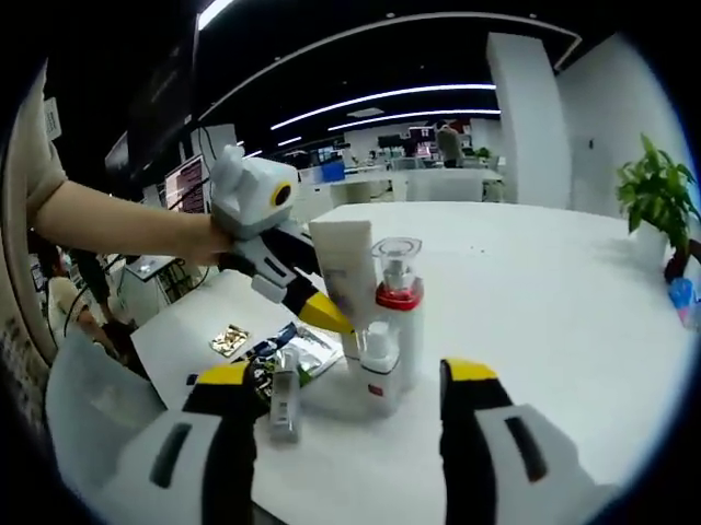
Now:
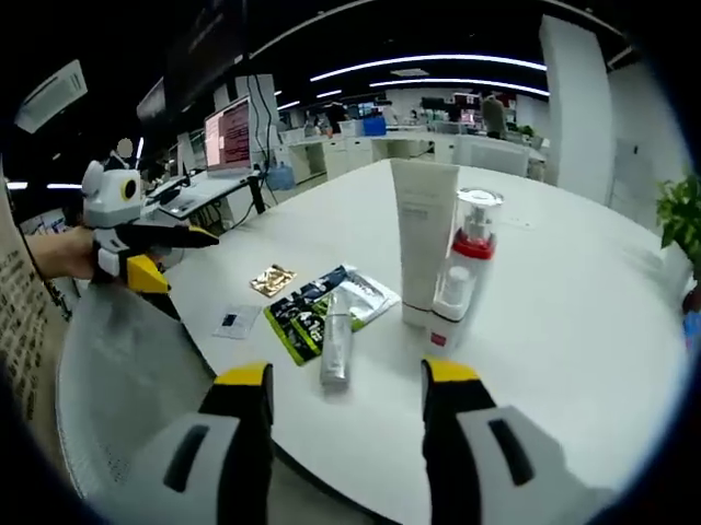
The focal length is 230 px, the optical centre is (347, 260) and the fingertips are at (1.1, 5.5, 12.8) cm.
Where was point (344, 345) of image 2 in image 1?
[291, 400]
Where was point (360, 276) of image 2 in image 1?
[309, 331]
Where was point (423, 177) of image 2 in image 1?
[338, 239]
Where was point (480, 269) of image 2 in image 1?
[406, 318]
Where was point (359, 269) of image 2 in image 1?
[308, 324]
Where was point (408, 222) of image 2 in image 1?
[331, 282]
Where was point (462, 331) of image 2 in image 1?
[407, 378]
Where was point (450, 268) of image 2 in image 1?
[370, 325]
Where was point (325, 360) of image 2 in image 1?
[273, 415]
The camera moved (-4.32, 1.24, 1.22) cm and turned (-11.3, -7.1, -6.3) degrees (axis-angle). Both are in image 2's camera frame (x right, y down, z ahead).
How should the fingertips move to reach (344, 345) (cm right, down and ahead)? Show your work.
Match in image 1: (291, 400)
Lens distortion: too large to triangulate
Depth by eye ≈ 22.0 cm
Right of the camera ≈ -0.3 cm
Down from the camera ≈ 8.5 cm
From the fingertips = (right, down, depth) − fingertips = (-0.3, 8.5, 22.0) − (1.1, 5.5, 12.8) = (-1.4, 3.0, 9.2) cm
Between the fingers? no
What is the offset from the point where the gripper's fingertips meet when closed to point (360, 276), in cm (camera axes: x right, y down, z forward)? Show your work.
Match in image 1: (309, 331)
Lens distortion: too large to triangulate
Depth by eye ≈ 35.1 cm
Right of the camera = (x − centre x) × depth ÷ focal length = (360 − 347) × 35.1 ÷ 230 = 2.0 cm
Down from the camera = (y − centre y) × depth ÷ focal length = (276 − 260) × 35.1 ÷ 230 = 2.4 cm
From the fingertips = (right, down, depth) − fingertips = (2.0, 2.4, 35.1) − (1.1, 5.5, 12.8) = (0.9, -3.1, 22.3) cm
Between the fingers? no
